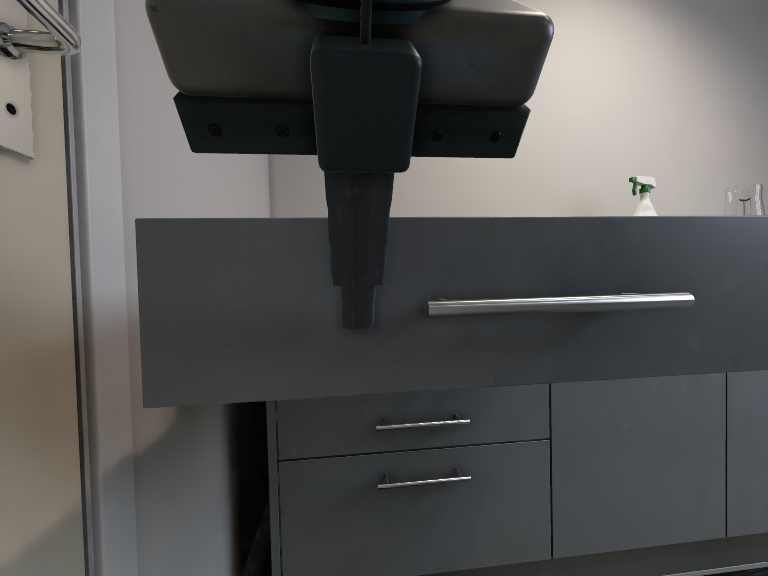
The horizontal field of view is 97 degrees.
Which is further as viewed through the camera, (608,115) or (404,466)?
(608,115)

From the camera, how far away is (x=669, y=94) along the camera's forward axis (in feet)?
4.744

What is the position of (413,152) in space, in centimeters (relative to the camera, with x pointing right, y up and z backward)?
(1.2, 5.4, -13.7)

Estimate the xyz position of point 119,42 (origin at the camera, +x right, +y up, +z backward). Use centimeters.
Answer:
(-33.2, 30.8, -42.8)

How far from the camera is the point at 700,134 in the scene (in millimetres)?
1466

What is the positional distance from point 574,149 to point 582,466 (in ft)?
3.933

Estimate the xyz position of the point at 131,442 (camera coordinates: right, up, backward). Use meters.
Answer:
(-0.302, -0.185, -0.409)

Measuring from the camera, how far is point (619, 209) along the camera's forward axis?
1.432 m

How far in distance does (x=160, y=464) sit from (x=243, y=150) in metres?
0.549

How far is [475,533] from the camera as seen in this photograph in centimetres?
77.8

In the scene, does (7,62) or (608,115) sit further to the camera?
(608,115)

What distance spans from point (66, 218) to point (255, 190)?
77.4 centimetres

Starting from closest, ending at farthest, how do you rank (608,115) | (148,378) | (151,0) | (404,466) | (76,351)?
1. (151,0)
2. (148,378)
3. (76,351)
4. (404,466)
5. (608,115)

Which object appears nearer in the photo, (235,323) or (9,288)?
(235,323)

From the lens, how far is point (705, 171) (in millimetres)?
1473

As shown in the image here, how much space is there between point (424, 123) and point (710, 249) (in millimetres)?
323

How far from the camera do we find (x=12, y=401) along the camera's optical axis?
282 millimetres

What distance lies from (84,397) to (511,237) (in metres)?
0.451

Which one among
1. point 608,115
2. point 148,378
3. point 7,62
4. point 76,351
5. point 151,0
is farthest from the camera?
point 608,115

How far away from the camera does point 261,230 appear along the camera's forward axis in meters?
0.258

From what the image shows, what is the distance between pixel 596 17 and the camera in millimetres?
1402

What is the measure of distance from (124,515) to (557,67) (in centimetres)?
182.6

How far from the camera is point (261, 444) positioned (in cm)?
106.3
